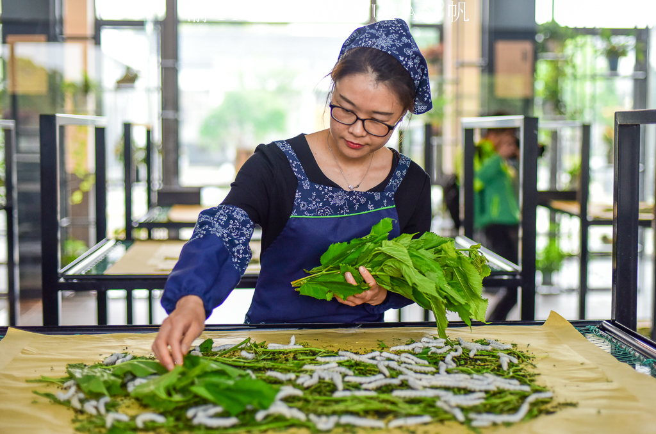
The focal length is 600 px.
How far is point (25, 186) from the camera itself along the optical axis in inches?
191

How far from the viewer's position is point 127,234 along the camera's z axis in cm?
305

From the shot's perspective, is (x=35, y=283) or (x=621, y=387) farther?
(x=35, y=283)

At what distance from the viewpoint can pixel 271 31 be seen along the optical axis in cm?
573

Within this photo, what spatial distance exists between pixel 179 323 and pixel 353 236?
0.60 m

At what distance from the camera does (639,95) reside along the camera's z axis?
19.1 ft

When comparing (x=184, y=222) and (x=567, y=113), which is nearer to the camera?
(x=184, y=222)

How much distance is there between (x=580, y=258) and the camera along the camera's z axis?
11.6 ft

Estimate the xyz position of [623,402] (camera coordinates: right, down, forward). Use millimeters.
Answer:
(518, 325, 1060)

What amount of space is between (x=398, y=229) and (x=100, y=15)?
15.5 ft

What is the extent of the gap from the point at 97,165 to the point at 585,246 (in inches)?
106

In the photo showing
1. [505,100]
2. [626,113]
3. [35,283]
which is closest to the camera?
[626,113]

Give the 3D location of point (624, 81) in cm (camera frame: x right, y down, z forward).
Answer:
(284, -130, 577)

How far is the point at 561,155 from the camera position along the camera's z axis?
5.58 metres

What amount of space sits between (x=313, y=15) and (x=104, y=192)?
11.4 ft

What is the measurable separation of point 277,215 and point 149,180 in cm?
259

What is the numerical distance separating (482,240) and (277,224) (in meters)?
3.77

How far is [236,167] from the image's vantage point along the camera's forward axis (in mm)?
5836

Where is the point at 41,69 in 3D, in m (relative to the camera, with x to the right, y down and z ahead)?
(-2.37, -1.22, 5.00)

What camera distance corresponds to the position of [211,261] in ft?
4.06

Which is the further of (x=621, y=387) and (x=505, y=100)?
(x=505, y=100)

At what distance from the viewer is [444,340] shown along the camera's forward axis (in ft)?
4.38

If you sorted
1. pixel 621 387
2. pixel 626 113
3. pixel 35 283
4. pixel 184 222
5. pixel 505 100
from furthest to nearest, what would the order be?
pixel 505 100, pixel 35 283, pixel 184 222, pixel 626 113, pixel 621 387
